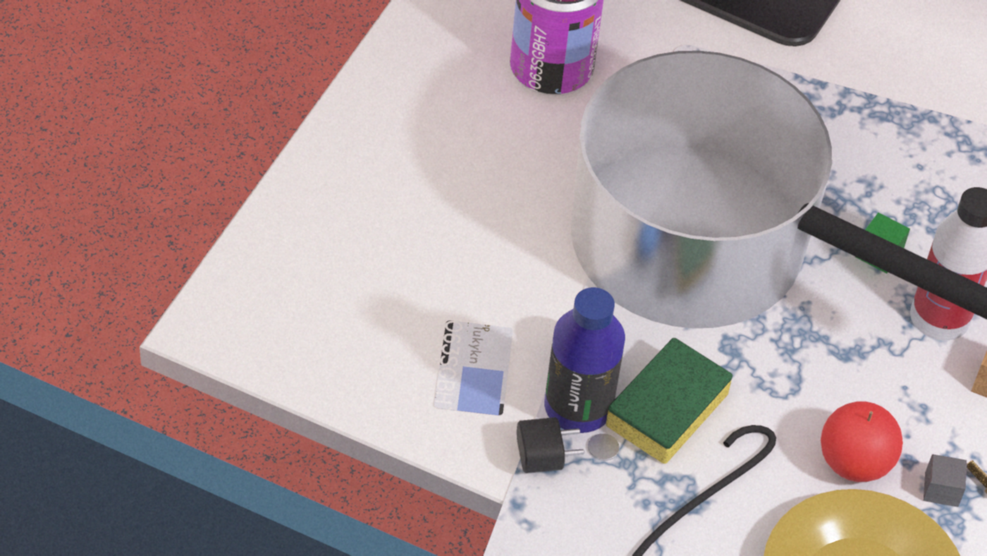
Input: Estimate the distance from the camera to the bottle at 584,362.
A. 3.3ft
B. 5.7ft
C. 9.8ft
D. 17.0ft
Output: B
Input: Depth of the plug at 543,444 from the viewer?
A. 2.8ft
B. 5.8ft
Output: B
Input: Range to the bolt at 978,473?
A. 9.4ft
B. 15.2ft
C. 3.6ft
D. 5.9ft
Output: D
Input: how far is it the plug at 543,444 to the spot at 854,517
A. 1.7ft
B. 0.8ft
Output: B
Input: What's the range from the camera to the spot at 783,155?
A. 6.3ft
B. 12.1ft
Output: A
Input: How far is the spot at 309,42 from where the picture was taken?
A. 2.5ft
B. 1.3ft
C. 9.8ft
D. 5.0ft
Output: C
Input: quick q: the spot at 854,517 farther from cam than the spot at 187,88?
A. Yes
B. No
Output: B
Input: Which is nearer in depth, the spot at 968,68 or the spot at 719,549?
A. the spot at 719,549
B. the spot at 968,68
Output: A
